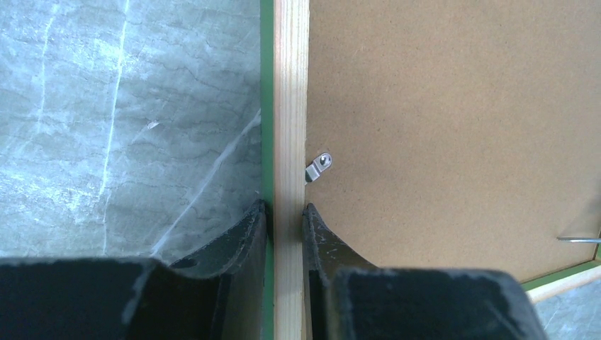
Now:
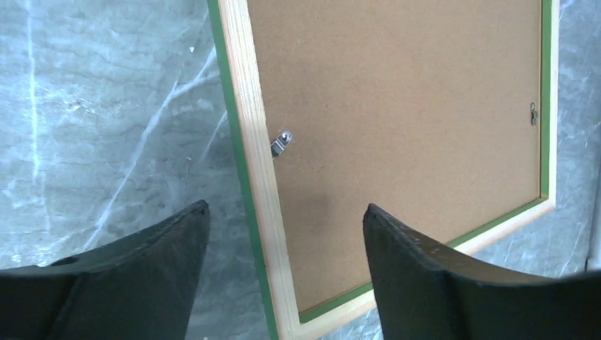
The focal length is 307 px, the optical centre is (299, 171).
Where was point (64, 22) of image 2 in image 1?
[159, 30]
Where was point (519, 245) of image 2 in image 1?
[562, 316]
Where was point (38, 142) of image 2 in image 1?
[110, 158]
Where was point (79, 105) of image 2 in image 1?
[157, 123]
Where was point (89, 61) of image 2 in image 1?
[177, 75]
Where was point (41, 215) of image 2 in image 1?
[100, 234]
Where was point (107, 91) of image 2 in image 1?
[189, 110]
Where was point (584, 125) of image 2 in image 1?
out of view
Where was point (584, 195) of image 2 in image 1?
out of view
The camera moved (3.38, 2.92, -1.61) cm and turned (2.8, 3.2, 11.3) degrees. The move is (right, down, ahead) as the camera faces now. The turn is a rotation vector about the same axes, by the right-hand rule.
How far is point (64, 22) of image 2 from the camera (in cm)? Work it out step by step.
Match in image 1: (159, 30)
Lens distortion: small
With the camera's turn undone = (159, 30) rotated by (-2.8, -3.2, -11.3) degrees = (117, 76)
Disparity in y = 76 - 22 = 54 px
Pixels from centre = 76 - 171 = -95 px
Depth = (focal length * move down - pixels from centre * move ahead) / disparity = (307 * 2.92 - (-95) * (-1.61)) / 54 = (896.44 - 152.95) / 54 = 743.49 / 54 = 13.8 cm
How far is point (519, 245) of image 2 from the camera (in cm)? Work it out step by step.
Match in image 1: (562, 316)
Lens distortion: small
With the camera's turn undone = (562, 316) rotated by (-2.8, -3.2, -11.3) degrees = (562, 275)
Disparity in x = 562 - 519 = 43 px
Pixels from centre = 562 - 299 = 263 px
Depth = (focal length * move right - pixels from centre * move ahead) / disparity = (307 * 3.38 - 263 * (-1.61)) / 43 = (1037.66 - (-423.43)) / 43 = 1461.09 / 43 = 34.0 cm
